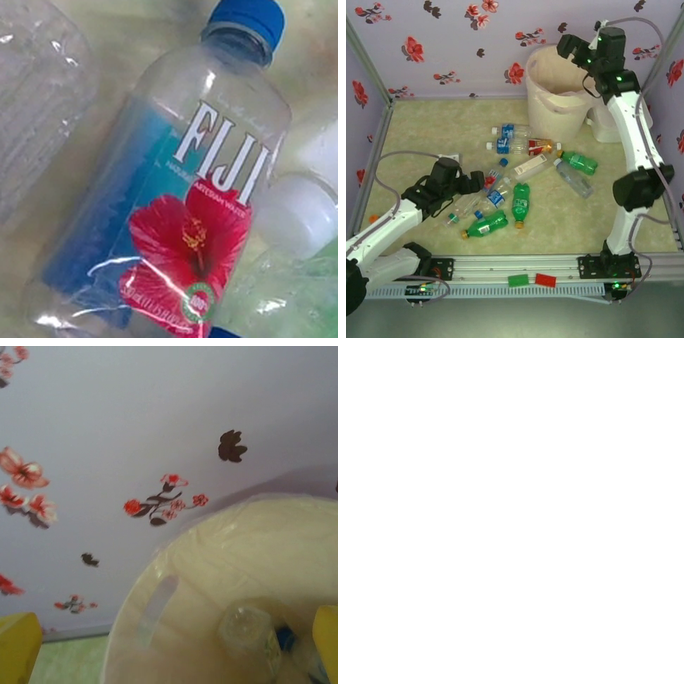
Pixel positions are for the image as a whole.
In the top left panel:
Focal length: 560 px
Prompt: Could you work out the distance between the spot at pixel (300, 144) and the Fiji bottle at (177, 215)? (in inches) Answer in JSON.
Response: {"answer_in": 4}

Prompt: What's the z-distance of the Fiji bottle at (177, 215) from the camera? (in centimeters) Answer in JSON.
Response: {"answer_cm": 19}

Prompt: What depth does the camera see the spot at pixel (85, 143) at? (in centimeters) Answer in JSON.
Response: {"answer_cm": 23}

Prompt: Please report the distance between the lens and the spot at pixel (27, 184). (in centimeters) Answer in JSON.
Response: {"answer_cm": 17}

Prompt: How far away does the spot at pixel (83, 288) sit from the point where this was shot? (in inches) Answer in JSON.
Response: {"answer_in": 7}

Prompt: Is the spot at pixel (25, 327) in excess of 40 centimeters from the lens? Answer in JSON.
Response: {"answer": false}

